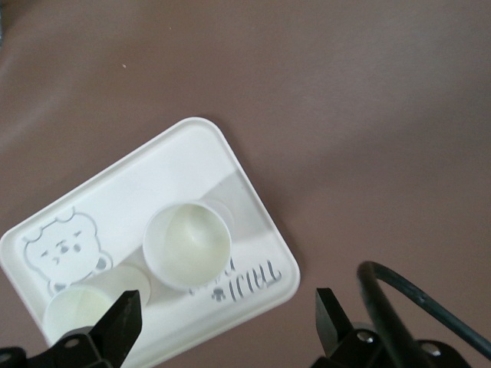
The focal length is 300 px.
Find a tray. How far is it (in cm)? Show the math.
Position in the image: (188, 164)
Endpoints: (97, 175), (197, 344)
Apparent span = sqrt((197 - 97)**2 + (344 - 175)**2) = 196 px
Physical span ~ 22.4 cm
Depth = focal length * physical span / apparent span = 300 * 22.4 / 196 = 34.3 cm
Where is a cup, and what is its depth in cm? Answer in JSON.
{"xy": [186, 237], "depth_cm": 33.2}
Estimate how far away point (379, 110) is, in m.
0.30
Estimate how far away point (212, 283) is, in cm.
33.5
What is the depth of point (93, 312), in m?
0.30
